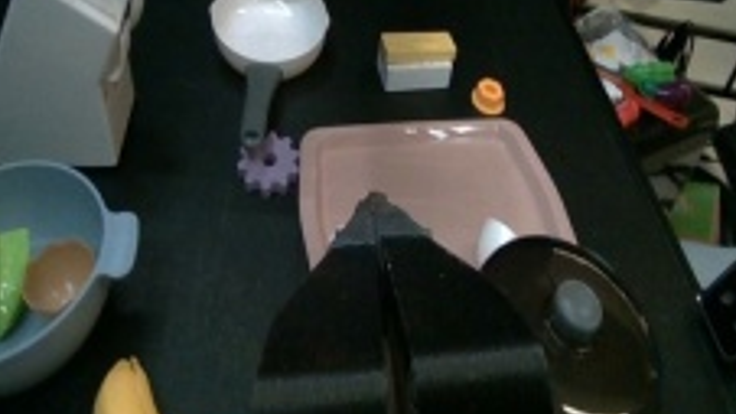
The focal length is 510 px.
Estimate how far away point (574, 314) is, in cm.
27.8
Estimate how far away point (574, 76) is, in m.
0.57
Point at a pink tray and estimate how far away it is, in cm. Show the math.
Location: (451, 177)
Edge pixels: (300, 195), (554, 190)
Apparent size = √((554 − 300)² + (195 − 190)²) = 254 px
True size ≈ 22.0 cm
Depth = focal length × true size ÷ apparent size = 510 × 22.0 ÷ 254 = 44.2 cm
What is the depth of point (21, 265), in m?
0.32
